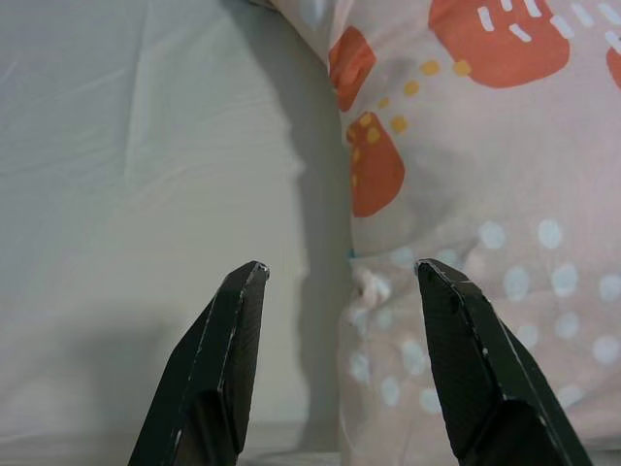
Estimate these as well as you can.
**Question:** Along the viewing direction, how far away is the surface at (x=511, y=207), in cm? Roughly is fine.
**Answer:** 19 cm

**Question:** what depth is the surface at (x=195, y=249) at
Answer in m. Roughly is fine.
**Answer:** 0.34 m

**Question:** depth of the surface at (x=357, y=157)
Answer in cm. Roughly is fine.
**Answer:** 25 cm

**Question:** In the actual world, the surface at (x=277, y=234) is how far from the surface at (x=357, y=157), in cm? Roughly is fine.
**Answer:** 12 cm

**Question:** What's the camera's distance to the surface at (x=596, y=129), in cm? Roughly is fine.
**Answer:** 19 cm

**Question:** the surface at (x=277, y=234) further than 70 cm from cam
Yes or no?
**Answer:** no

